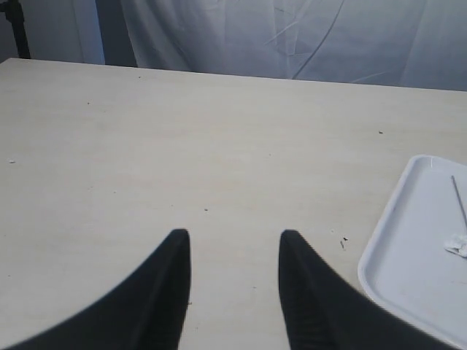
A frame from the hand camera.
**Question:** Is the gripper currently to the right of the tray at column 387, row 249, so that it must move left? Write 1 for yes and 0 for no.
**Answer:** 0

**Question:** 0.07 metres forward along the gripper axis — would that still leave it short of the tray at column 387, row 249? Write 1 for yes and 0 for no.
**Answer:** 1

